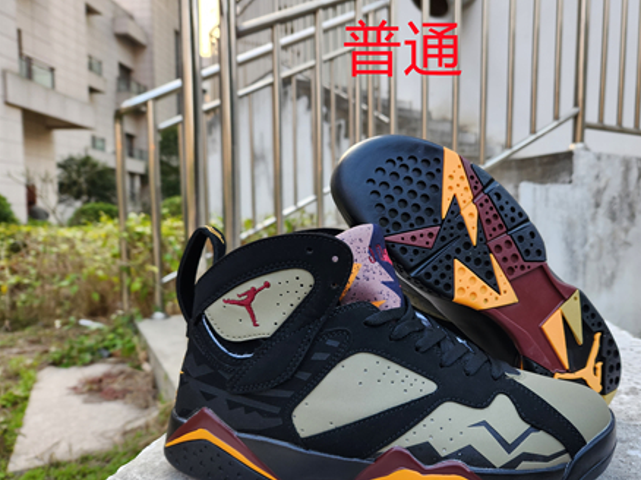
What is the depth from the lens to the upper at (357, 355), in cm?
32.1
